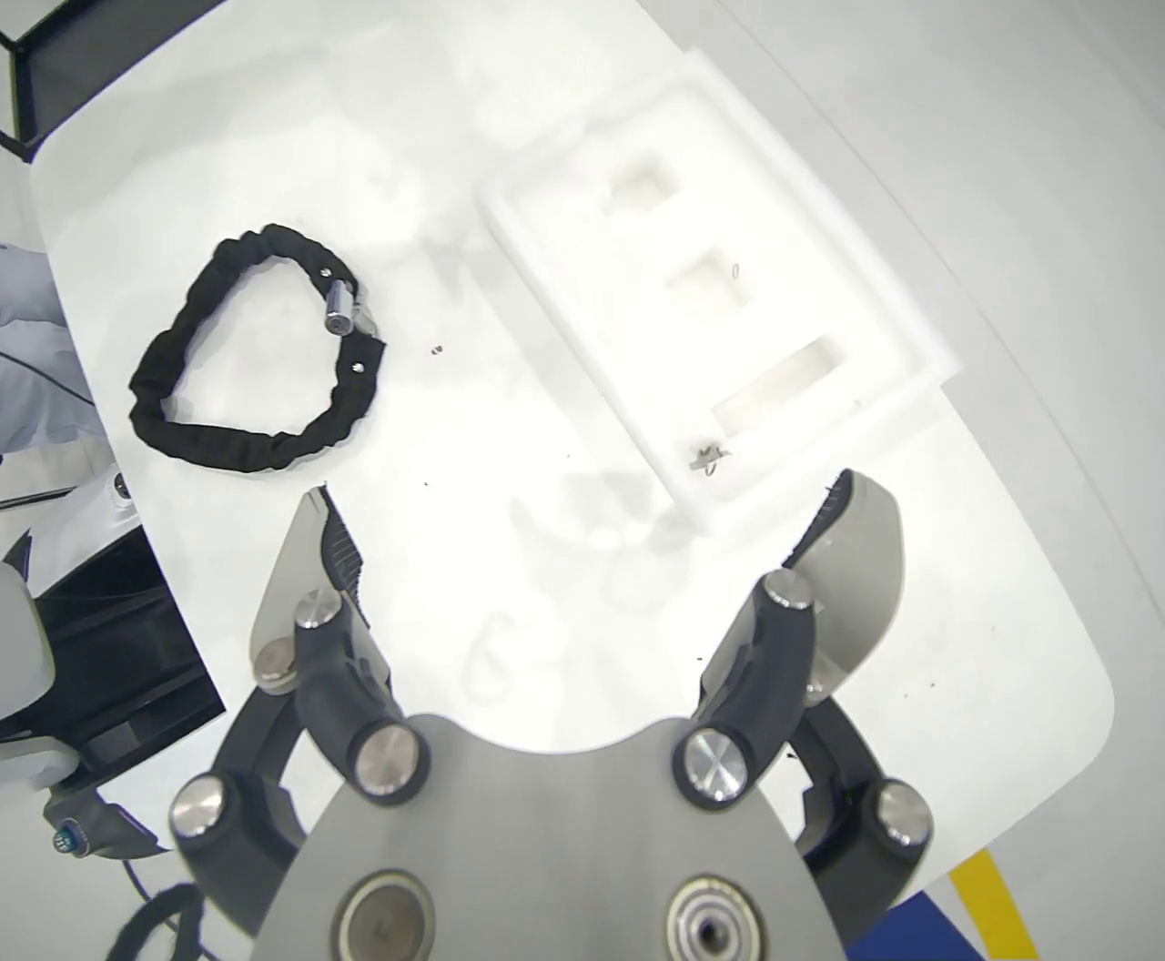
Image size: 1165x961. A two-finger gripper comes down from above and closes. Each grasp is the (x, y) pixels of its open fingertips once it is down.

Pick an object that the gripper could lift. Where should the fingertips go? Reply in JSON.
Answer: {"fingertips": [[228, 473], [247, 425]]}

